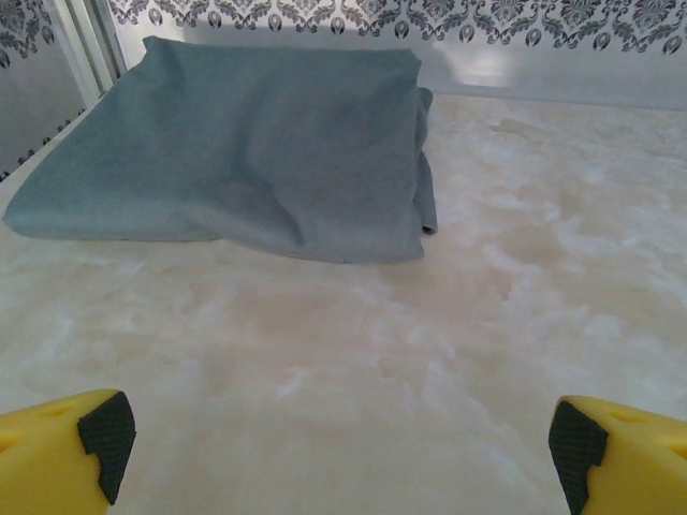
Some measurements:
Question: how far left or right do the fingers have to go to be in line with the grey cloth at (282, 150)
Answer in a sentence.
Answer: The side offset from the fingertips to the grey cloth at (282, 150) works out to 34 millimeters to the left.

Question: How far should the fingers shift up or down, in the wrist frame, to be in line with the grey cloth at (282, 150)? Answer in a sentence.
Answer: Aligning the fingers with the grey cloth at (282, 150), as seen in the wrist camera, takes a vertical move of 21 millimeters up.

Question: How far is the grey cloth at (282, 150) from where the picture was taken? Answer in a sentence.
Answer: Relative to the camera, the grey cloth at (282, 150) sits at a depth of 250 millimeters.

